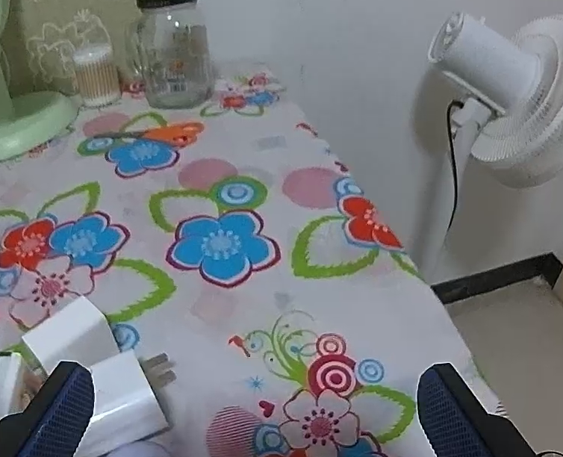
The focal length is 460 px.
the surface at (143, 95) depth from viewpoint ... 58.0 cm.
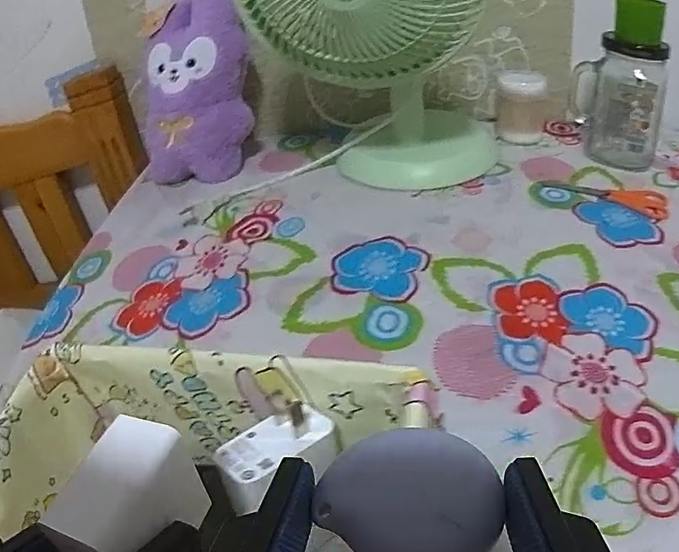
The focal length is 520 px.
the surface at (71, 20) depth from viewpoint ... 56.9 cm.
